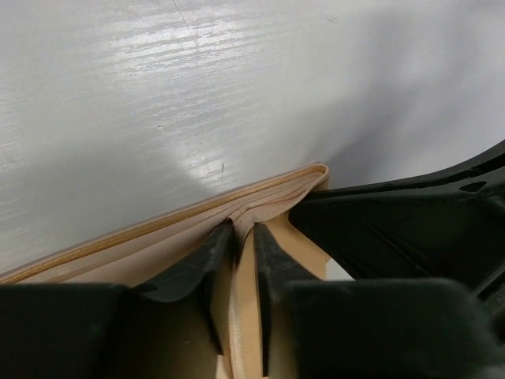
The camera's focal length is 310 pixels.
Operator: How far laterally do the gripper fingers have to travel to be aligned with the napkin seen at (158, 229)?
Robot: 3.6 centimetres to the left
